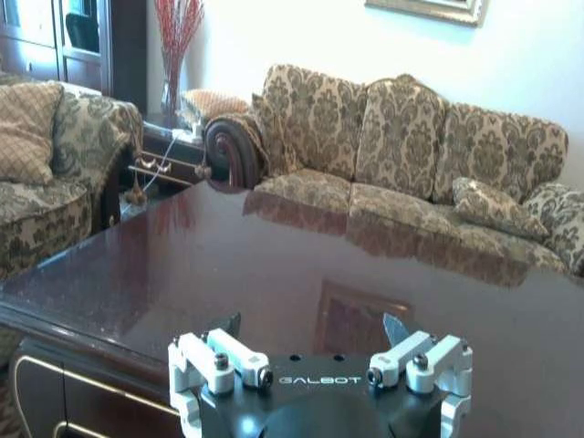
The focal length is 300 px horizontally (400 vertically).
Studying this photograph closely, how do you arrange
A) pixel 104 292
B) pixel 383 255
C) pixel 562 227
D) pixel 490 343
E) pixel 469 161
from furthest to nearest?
pixel 469 161 → pixel 562 227 → pixel 383 255 → pixel 490 343 → pixel 104 292

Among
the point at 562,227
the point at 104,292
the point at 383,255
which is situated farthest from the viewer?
the point at 562,227

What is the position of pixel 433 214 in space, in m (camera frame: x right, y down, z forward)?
(0.785, -0.036, 1.650)

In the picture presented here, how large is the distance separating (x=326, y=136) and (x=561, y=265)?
1.424 metres

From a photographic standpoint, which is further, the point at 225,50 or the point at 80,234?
the point at 225,50

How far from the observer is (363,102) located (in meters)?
2.107

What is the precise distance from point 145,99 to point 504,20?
114.56 inches

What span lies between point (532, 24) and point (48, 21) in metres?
3.586

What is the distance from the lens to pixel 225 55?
2490mm

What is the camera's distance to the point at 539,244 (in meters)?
1.552

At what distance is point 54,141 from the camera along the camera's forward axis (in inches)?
46.29

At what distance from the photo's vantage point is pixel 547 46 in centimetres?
205.1

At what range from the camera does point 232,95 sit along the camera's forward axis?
7.537 feet

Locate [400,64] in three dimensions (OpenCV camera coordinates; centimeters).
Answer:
(81.5, -91.4, 225.6)

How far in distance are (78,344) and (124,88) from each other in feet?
7.999

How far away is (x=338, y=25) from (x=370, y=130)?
71.5 cm

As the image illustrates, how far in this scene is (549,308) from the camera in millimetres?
830

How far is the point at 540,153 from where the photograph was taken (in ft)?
6.205

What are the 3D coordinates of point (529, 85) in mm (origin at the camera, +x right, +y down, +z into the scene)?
(1700, -745, 2108)

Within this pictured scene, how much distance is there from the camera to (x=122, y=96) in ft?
7.868

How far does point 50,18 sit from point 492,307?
3149 millimetres

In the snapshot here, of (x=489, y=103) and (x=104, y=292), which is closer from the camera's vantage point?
(x=104, y=292)

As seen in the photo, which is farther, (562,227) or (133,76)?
(133,76)
